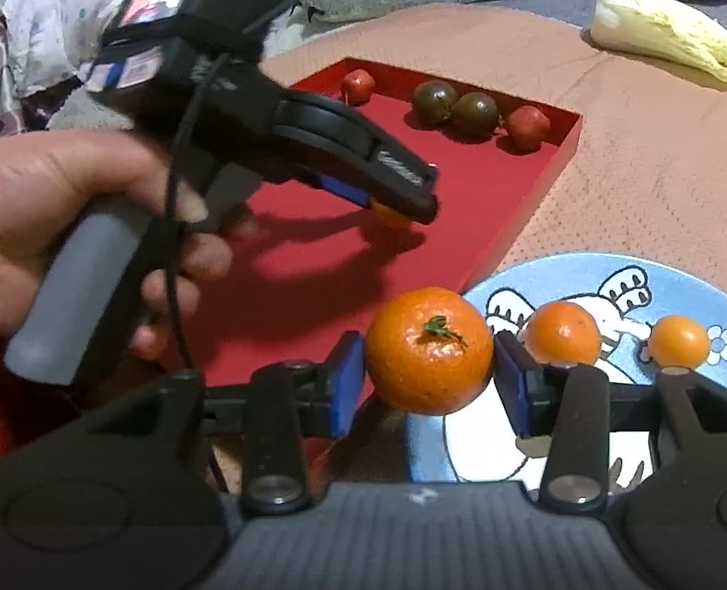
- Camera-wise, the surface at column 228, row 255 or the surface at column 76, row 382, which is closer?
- The surface at column 76, row 382
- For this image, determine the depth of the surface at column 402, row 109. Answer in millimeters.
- 436 millimetres
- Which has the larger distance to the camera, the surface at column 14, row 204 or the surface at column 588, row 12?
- The surface at column 588, row 12
